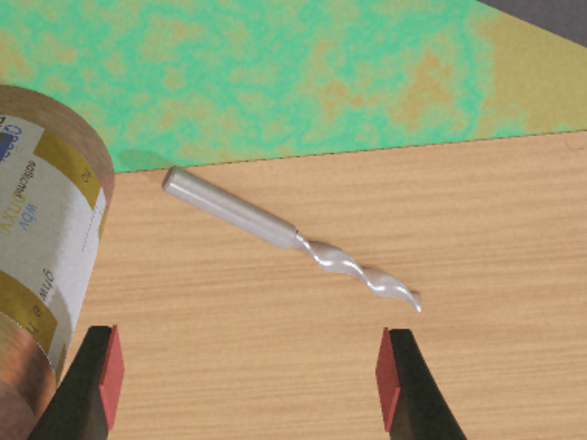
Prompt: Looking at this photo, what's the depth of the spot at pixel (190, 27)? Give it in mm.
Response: around 166 mm

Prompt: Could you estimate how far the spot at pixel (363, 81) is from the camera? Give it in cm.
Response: around 17.9 cm

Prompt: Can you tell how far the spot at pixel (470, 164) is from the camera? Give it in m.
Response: around 0.199 m

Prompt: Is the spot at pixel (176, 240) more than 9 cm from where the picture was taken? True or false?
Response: true

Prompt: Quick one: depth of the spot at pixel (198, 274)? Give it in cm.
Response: around 22.4 cm

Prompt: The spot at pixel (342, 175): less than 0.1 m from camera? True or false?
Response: false

